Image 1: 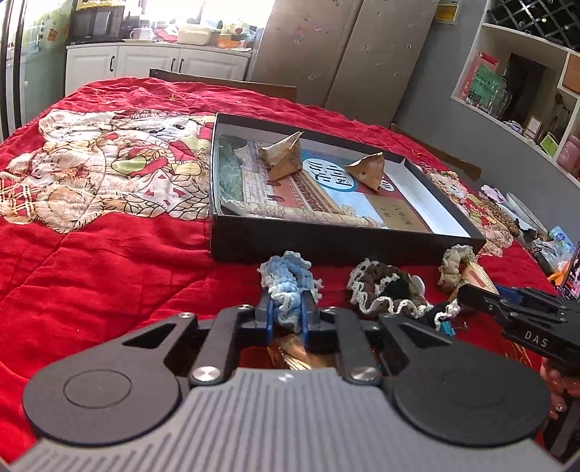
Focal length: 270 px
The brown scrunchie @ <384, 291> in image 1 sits 7.3 inches from the camera.
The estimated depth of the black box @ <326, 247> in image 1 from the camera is 8.0 inches.
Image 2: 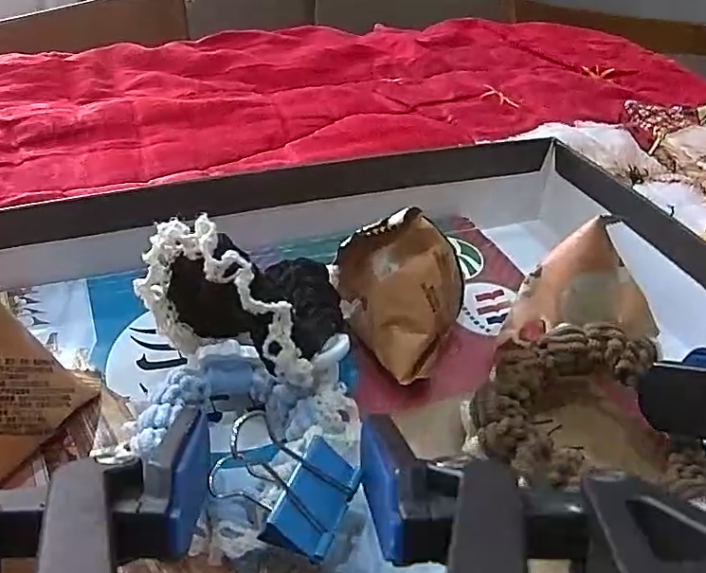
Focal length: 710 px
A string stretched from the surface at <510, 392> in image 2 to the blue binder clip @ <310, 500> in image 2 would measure 2.8 inches.
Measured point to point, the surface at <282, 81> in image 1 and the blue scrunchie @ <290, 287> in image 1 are 55.7 inches apart.
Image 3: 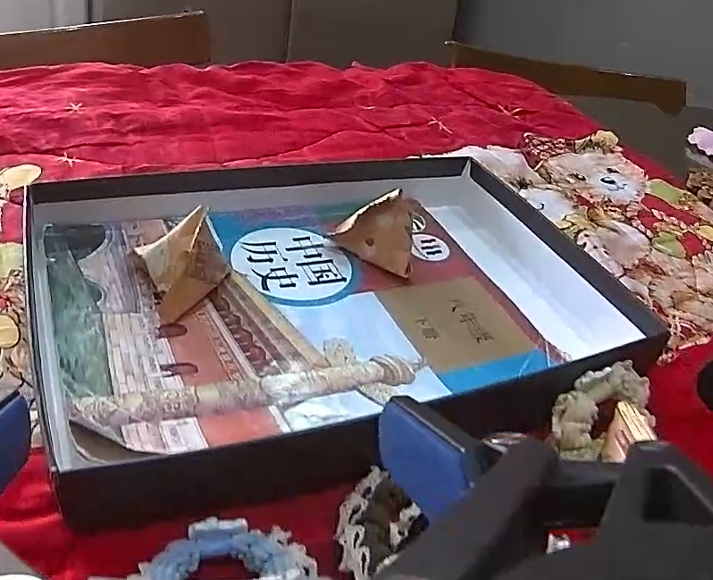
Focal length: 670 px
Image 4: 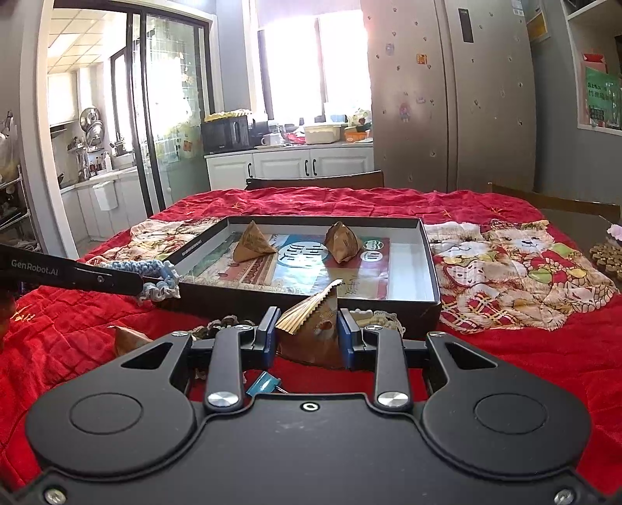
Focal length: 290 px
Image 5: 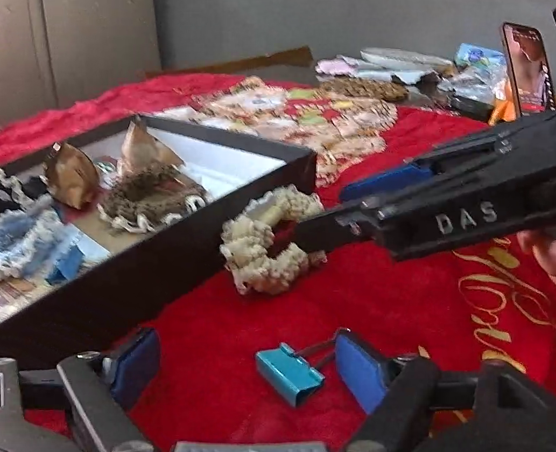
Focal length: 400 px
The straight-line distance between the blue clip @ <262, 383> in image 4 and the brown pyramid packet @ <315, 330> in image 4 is 4.0 inches.
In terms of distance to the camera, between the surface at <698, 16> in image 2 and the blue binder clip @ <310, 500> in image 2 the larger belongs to the surface at <698, 16> in image 2.
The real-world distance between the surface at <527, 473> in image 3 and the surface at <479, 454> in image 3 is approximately 0.7 inches.
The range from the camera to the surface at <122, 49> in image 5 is 53.9 inches.
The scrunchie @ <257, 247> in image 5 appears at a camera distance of 7.5 inches.
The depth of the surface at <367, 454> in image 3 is 10.6 inches.
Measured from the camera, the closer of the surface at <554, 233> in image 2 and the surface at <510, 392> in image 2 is the surface at <510, 392> in image 2.
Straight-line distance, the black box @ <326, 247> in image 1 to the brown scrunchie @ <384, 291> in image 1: 2.2 inches.
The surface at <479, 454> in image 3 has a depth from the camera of 4.4 inches.
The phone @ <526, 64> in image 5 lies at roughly 16.3 inches from the camera.
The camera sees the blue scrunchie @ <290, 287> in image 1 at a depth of 5.4 inches.
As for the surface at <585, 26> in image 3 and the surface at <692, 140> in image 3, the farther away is the surface at <585, 26> in image 3.
